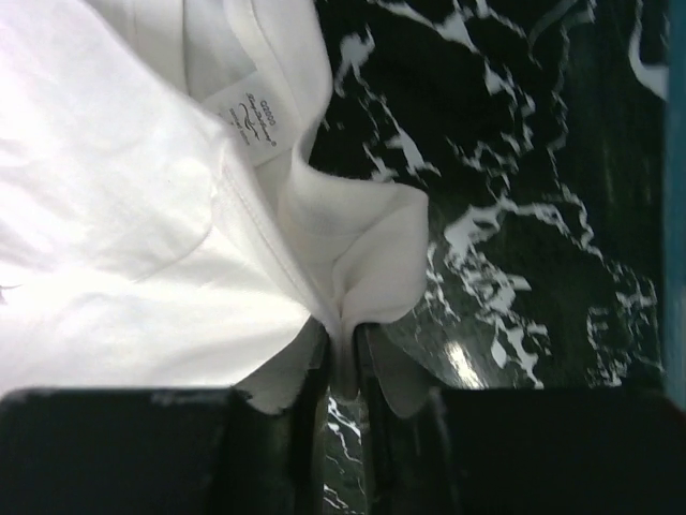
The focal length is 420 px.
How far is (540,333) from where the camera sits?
184 millimetres

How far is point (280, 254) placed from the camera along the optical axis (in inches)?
6.50

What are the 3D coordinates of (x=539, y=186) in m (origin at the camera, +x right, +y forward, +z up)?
(0.069, 0.150, 0.027)

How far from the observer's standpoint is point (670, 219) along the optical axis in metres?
0.143

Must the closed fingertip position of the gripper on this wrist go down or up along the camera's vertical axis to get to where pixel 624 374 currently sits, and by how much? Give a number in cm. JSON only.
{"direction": "down", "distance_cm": 3.1}

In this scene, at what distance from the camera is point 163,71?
16.0cm

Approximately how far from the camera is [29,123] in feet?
0.615

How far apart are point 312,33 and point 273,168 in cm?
5.1

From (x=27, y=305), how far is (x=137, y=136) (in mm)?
141

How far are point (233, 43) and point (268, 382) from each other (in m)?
0.127

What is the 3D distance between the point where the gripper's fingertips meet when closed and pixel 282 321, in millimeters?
56

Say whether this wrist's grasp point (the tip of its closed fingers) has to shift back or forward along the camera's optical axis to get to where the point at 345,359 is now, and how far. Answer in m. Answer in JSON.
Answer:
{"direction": "back", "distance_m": 0.021}

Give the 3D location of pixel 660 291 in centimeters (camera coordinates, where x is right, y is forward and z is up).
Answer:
(12.0, 15.8, -1.1)

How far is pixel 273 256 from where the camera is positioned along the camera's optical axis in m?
0.169

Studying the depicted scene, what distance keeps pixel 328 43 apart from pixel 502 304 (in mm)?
125

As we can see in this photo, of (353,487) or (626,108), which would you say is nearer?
(626,108)

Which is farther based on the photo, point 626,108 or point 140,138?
point 140,138

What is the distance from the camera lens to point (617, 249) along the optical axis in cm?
15.4

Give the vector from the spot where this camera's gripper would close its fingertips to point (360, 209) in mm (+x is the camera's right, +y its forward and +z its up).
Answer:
(7, 11, 39)

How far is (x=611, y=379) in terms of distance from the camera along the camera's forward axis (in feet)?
0.615

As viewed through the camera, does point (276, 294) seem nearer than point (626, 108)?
No

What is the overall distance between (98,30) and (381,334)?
15.7 centimetres

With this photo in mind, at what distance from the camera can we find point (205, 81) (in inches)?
6.31

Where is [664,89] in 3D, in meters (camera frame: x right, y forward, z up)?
(0.094, 0.124, 0.051)

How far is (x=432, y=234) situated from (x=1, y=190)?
0.702 feet

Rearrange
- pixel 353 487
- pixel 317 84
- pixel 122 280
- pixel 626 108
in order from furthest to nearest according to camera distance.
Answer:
pixel 353 487, pixel 122 280, pixel 317 84, pixel 626 108

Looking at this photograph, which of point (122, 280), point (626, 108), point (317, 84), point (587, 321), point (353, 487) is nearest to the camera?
point (626, 108)
